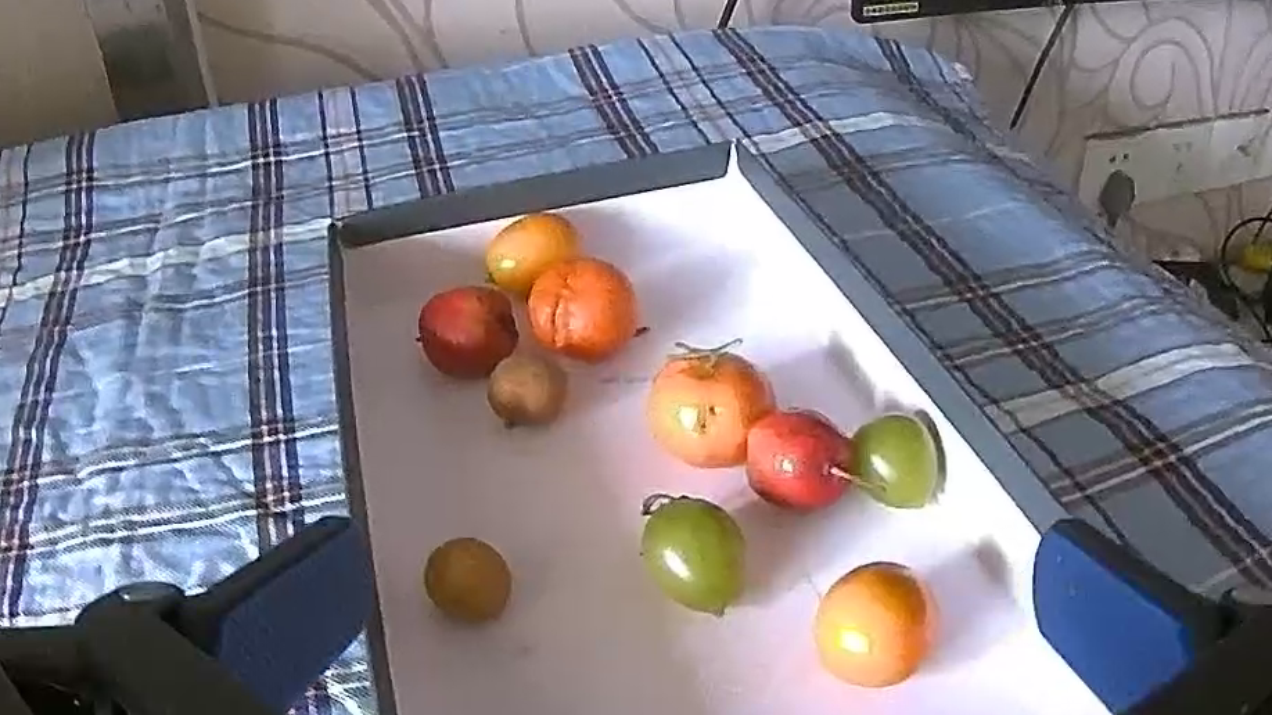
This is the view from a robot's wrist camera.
object width the green fruit at pixel 694,546 (centimetres):
3
camera-to-tray distance (centimetres):
25
spatial distance the tray at pixel 603,697 to the brown fruit at pixel 464,578 (centimetres):
5
